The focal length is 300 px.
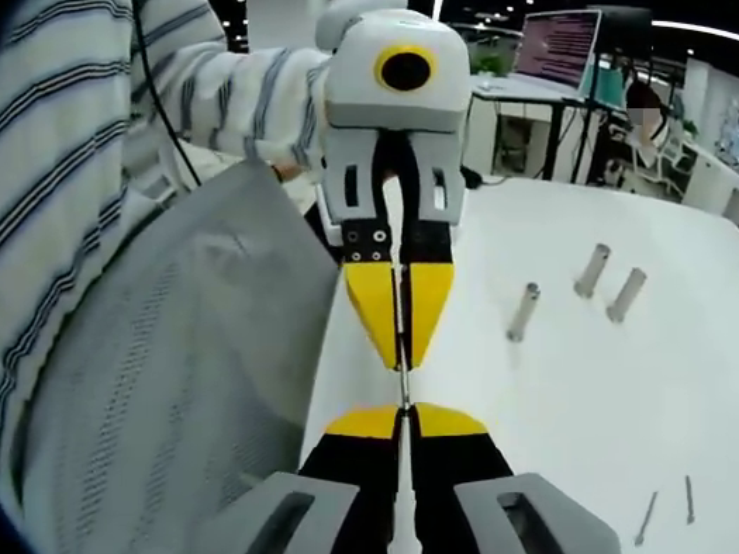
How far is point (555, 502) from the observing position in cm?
4.0

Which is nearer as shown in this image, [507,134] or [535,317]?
[535,317]

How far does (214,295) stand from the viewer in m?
0.220

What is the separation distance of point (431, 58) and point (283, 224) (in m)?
0.225

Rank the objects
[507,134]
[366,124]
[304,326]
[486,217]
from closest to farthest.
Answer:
1. [366,124]
2. [304,326]
3. [486,217]
4. [507,134]

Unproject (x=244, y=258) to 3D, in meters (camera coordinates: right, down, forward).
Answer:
(-0.111, -0.016, 0.248)

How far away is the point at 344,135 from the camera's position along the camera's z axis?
0.499ft

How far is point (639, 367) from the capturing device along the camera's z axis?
196 millimetres

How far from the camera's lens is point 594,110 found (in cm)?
122.6

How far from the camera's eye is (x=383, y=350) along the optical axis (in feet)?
0.407

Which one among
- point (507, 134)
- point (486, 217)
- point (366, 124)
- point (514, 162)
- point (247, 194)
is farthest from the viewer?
point (514, 162)

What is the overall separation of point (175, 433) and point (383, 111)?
250mm

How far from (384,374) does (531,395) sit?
12.6cm

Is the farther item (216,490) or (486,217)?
(486,217)

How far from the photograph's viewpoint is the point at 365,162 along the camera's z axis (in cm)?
14.8

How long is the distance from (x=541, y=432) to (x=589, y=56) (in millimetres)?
702

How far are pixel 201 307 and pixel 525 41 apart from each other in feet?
3.256

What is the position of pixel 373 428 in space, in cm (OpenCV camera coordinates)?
(0.0, 4.8, 8.7)

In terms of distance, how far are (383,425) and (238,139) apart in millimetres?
267

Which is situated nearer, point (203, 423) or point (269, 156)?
point (203, 423)

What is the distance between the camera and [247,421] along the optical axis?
214 millimetres

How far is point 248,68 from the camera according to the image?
20.1 centimetres

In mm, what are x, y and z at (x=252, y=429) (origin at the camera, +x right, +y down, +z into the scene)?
(-101, 128, 215)
